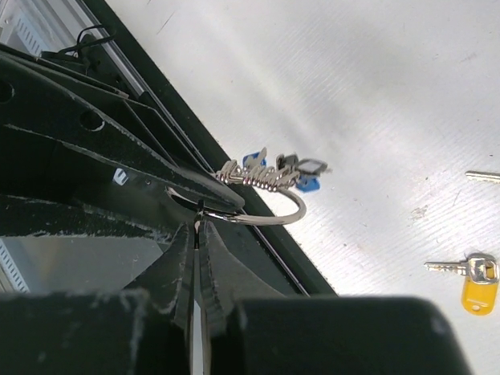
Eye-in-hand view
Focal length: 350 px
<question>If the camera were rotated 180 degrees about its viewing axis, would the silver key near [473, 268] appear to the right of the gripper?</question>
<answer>no</answer>
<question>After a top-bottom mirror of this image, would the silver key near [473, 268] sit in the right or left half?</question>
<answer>right</answer>
